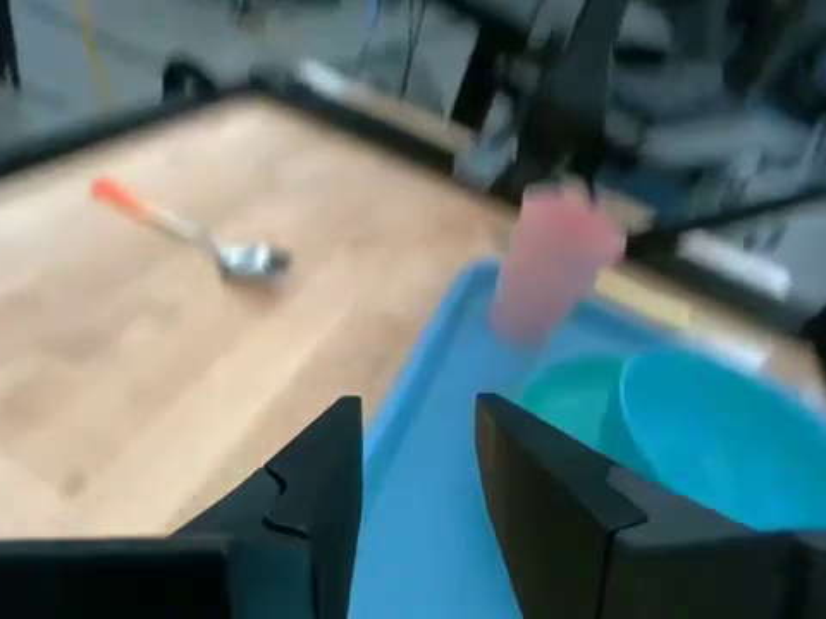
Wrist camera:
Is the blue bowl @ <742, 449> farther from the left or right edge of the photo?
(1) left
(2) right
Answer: 1
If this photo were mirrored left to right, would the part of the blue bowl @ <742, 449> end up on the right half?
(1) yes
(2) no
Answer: 2
